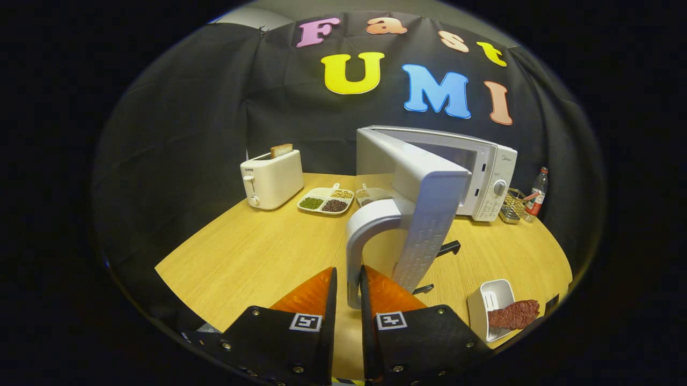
The distance between the camera and the door handle at (360, 241) comes out to one hundred fourteen millimetres.
The direct distance between the point at (394, 94) and the microwave at (491, 172) works out to six hundred eight millimetres.
Seen from the camera, the point at (433, 137) lies further off than the point at (408, 307) by about two hundred fifty-eight millimetres.
Looking at the point at (394, 94) and the microwave at (491, 172), the camera sits closer to the microwave at (491, 172).
Measured point to point, the door handle at (360, 241) and the bench at (257, 251) are three hundred eighteen millimetres apart.
In the real scene, the point at (462, 152) and the point at (408, 307) are separated by four hundred thirty-seven millimetres, point to point.
The bench at (257, 251) has a depth from the camera of three hundred thirty-two millimetres.
